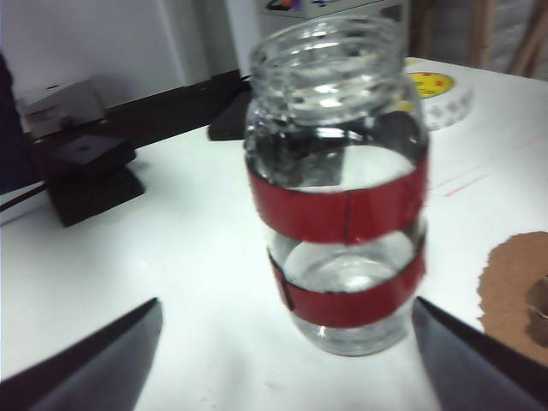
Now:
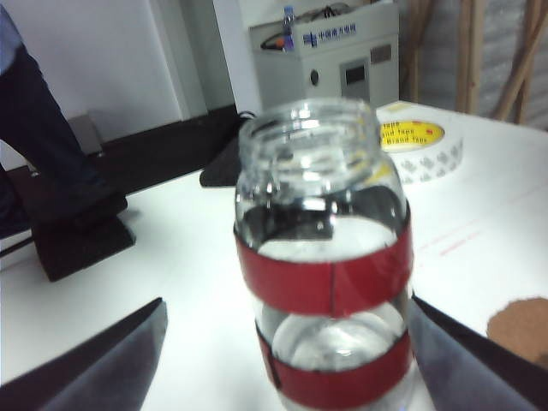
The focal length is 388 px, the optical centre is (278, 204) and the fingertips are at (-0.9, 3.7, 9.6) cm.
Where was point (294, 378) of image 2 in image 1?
[307, 299]
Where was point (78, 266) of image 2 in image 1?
[92, 212]
